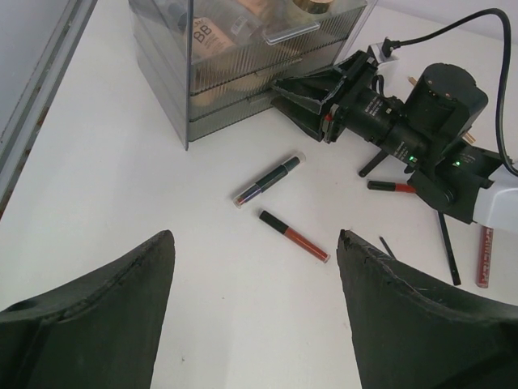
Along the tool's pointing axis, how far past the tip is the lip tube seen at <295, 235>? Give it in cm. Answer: 16.3 cm
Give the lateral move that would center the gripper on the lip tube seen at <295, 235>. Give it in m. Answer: right by 0.048 m
